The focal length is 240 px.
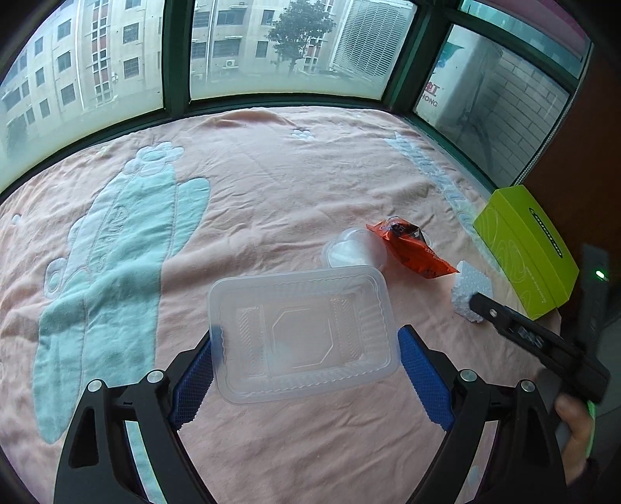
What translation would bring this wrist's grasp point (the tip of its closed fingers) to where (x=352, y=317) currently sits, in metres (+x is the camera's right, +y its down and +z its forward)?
(0.023, -0.007, -0.009)

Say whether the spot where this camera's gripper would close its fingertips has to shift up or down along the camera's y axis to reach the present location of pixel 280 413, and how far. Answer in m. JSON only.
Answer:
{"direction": "down", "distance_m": 0.078}

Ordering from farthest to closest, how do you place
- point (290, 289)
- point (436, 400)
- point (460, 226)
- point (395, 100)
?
point (395, 100) > point (460, 226) > point (290, 289) > point (436, 400)

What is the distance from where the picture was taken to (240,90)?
413 millimetres

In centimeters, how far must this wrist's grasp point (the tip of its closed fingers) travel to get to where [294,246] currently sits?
12.3

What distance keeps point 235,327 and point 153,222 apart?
198mm

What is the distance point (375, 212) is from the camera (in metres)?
0.295

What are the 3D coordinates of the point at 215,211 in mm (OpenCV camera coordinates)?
(-105, -58, 247)

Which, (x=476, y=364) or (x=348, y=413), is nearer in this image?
(x=348, y=413)

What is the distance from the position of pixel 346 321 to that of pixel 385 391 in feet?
0.353

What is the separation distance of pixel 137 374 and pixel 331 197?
287 millimetres

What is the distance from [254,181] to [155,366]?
9.36 inches

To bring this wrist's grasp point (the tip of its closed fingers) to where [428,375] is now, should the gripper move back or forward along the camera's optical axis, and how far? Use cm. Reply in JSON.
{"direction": "back", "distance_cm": 5.3}

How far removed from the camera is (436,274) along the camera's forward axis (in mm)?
217

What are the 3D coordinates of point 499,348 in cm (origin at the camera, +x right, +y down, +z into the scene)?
(24.0, 10.7, 21.7)

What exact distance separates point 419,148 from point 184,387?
0.594 metres

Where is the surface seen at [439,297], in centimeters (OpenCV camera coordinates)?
(14.7, 3.8, 24.2)

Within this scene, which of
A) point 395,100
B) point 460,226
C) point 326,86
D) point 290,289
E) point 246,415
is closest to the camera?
point 290,289

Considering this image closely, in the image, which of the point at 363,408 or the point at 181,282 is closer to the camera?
the point at 363,408

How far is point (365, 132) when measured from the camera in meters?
0.443

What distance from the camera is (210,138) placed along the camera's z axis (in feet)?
1.076

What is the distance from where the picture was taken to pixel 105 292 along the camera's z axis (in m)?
0.164

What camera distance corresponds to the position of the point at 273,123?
38.6 centimetres

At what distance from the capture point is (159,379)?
64 mm

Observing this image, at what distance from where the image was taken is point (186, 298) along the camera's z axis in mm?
188

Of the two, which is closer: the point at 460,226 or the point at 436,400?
the point at 436,400

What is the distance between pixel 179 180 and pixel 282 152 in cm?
15.9
